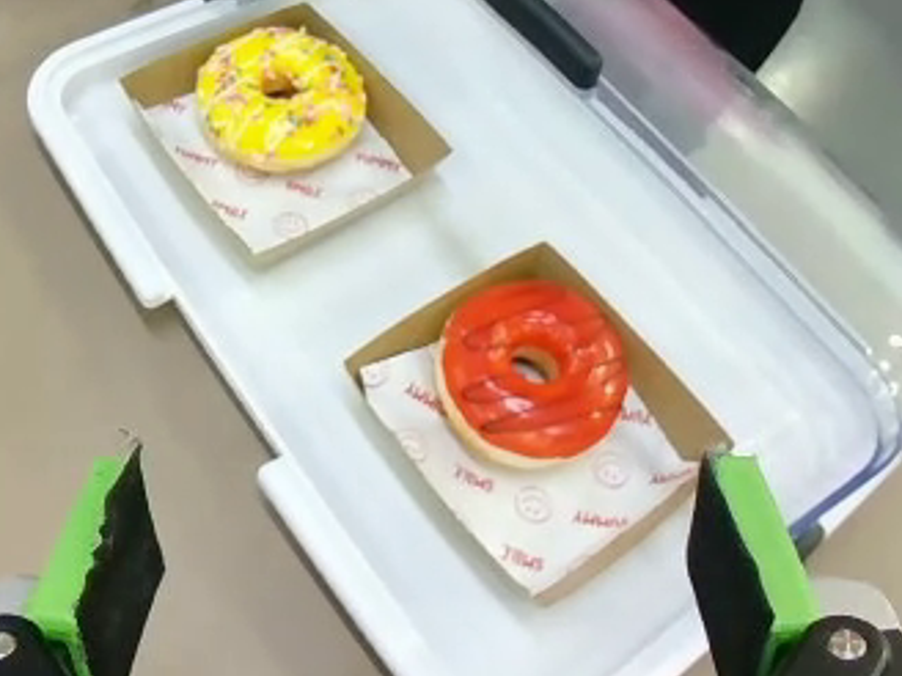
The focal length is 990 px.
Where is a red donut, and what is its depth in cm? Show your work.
Location: (532, 366)
Endpoints: (441, 373), (628, 373)
Apparent size = 628 − 441 = 187 px
Actual size ≈ 9.0 cm
Distance from the camera = focal length × actual size / apparent size = 990 × 9.0 / 187 = 47.6 cm
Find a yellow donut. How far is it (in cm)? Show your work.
Location: (276, 92)
Endpoints: (196, 100), (364, 100)
Apparent size = 364 − 196 = 168 px
Actual size ≈ 9.3 cm
Distance from the camera = focal length × actual size / apparent size = 990 × 9.3 / 168 = 54.8 cm
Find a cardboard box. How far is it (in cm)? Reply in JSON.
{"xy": [160, 83], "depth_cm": 55.4}
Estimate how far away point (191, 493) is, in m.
0.435
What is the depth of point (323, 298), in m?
0.502
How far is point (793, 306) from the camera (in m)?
0.316
